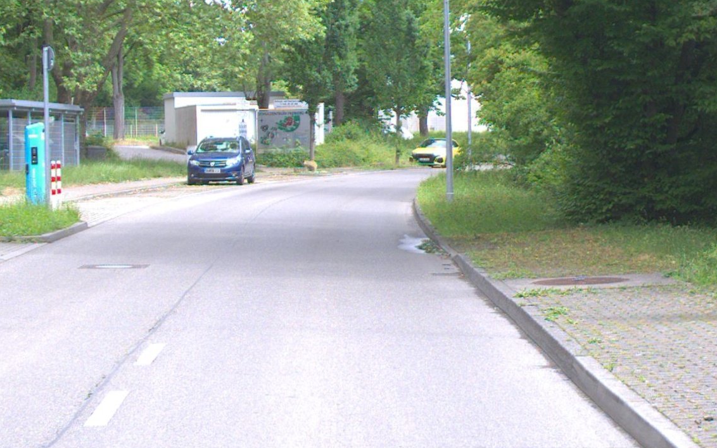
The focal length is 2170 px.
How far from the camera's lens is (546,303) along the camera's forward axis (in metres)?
18.3

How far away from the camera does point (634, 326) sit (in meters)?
15.8

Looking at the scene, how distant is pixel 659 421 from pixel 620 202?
820 inches

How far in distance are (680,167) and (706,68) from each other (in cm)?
162

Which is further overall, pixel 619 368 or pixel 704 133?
pixel 704 133

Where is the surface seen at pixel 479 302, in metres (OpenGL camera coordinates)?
(1.14, -0.74, -20.43)

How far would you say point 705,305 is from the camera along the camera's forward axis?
17.4 meters

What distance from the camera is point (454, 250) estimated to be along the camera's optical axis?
29683mm

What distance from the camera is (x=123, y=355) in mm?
15474

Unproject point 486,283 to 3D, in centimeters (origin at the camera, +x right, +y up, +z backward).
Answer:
(136, -63, -2318)

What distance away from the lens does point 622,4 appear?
2874cm

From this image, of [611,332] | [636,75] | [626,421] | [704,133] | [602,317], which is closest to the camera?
[626,421]

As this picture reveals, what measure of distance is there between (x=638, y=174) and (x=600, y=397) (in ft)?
60.9

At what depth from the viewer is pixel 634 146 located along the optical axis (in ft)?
102

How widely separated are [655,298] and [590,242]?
31.3 feet

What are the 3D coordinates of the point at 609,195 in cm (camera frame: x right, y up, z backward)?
(367, 42, -3173)

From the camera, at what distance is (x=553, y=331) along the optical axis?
1595 cm

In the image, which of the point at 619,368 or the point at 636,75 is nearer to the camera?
the point at 619,368

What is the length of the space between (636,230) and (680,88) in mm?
2106

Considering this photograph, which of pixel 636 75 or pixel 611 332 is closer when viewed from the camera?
pixel 611 332

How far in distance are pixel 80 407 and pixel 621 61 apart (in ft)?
61.0

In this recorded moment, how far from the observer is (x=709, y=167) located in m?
31.3

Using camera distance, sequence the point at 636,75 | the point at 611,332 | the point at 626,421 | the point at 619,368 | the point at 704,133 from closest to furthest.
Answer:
the point at 626,421
the point at 619,368
the point at 611,332
the point at 636,75
the point at 704,133
